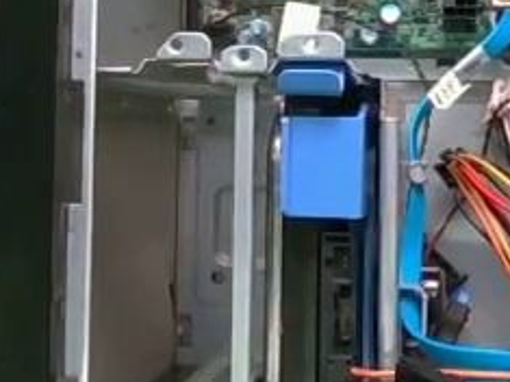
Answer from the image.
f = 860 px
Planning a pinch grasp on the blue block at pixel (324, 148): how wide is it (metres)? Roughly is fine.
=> 0.02 m
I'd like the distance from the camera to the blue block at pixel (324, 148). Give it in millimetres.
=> 224 mm
